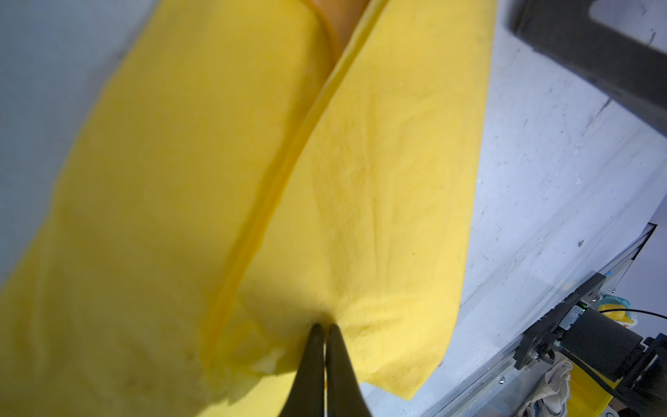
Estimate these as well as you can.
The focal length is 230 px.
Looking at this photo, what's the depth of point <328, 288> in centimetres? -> Somewhere near 8.2 cm.
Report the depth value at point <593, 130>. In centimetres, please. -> It's 14.3 cm away.
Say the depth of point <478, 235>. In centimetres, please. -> Looks like 12.4 cm.
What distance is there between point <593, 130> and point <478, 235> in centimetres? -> I get 10.3 cm.
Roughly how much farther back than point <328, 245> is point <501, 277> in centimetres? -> Point <501, 277> is farther by 9.1 cm.
